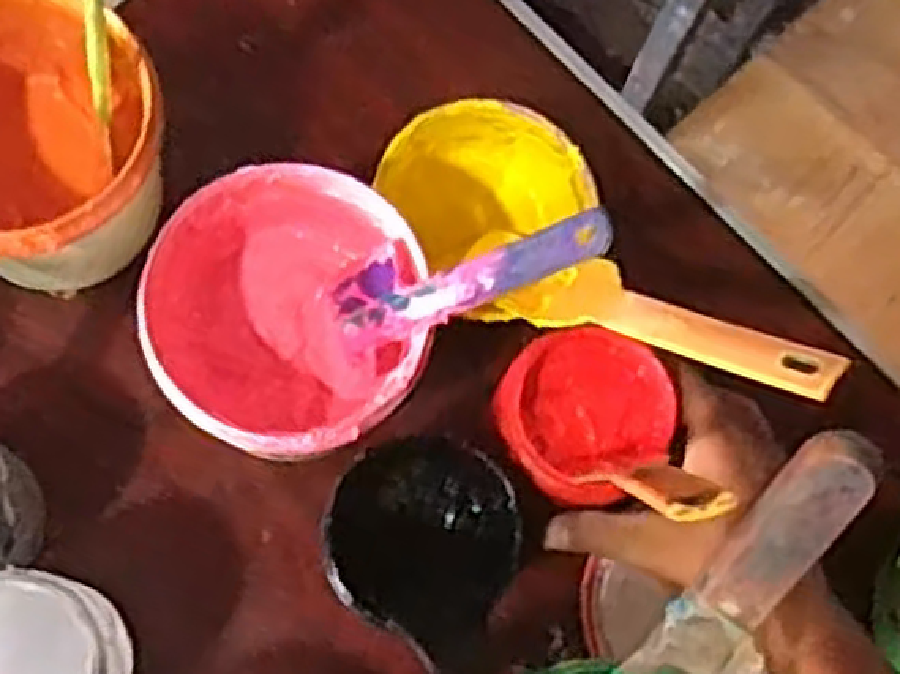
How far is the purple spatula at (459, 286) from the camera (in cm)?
49.2
